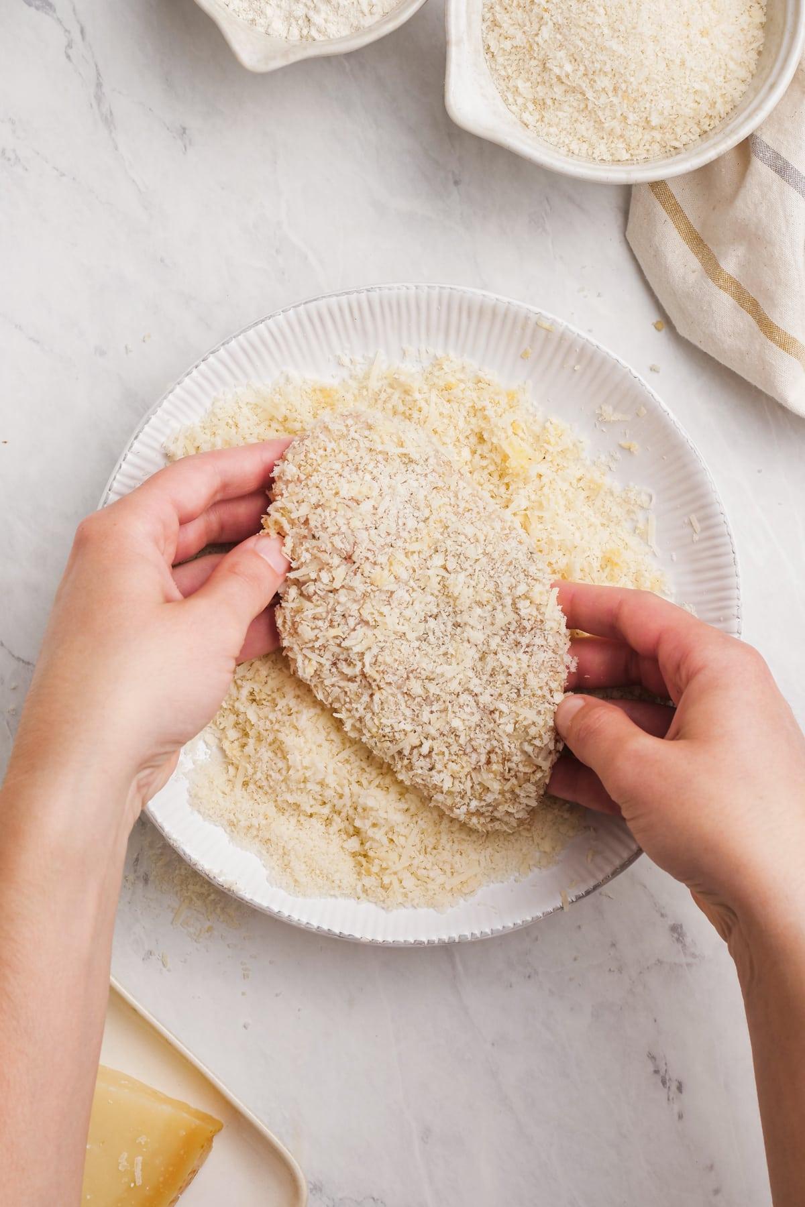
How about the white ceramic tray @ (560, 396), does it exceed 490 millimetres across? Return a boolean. False
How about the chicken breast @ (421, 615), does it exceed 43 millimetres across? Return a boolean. True
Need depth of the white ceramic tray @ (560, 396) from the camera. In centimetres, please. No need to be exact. About 52 centimetres from the camera.
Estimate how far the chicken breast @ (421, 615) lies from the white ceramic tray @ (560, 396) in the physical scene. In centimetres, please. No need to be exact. Just about 12 centimetres.
